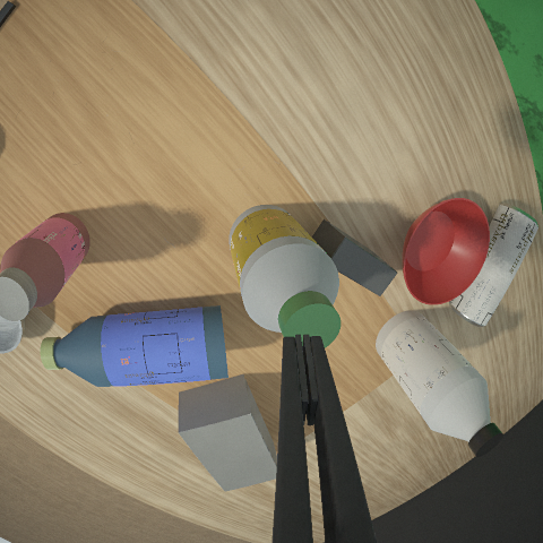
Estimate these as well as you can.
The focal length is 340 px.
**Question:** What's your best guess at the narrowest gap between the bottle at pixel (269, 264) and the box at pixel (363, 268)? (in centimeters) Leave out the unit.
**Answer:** 0.8

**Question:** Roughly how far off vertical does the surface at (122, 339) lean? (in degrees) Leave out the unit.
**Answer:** 38

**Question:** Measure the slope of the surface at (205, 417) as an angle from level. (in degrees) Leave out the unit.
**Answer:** 90

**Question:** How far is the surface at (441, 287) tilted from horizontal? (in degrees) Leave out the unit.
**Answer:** 58

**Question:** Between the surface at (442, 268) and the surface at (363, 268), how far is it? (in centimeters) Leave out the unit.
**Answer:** 13.3

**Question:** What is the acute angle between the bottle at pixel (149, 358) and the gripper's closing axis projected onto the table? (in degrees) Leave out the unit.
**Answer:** 1

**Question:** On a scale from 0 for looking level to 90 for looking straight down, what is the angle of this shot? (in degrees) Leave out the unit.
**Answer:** 62

